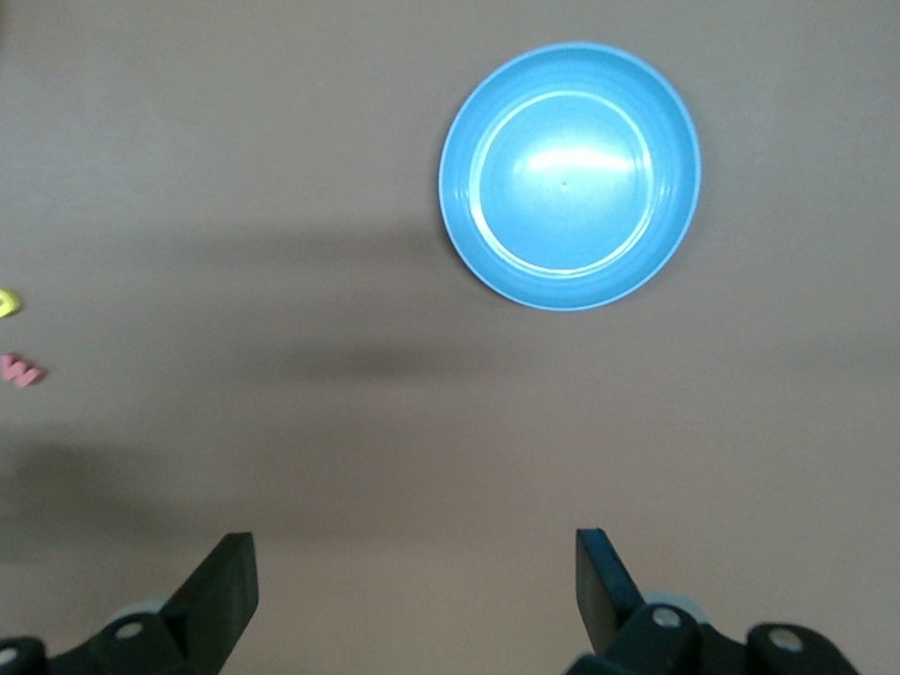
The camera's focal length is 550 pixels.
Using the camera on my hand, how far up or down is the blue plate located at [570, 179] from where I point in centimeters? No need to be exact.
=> 15 cm up
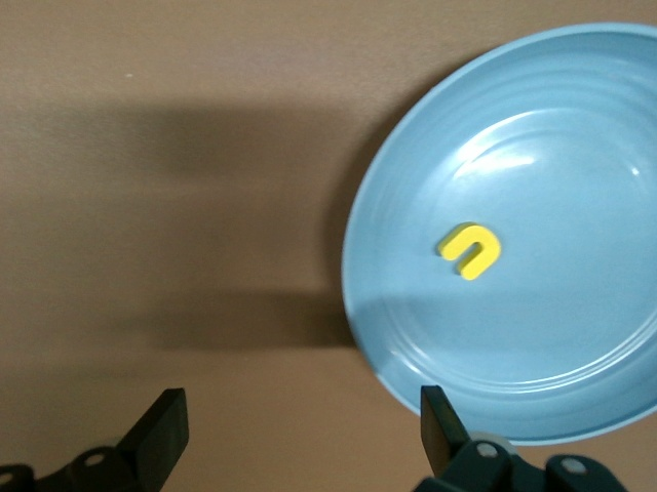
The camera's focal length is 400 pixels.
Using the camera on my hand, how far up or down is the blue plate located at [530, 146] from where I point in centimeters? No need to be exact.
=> 10 cm up
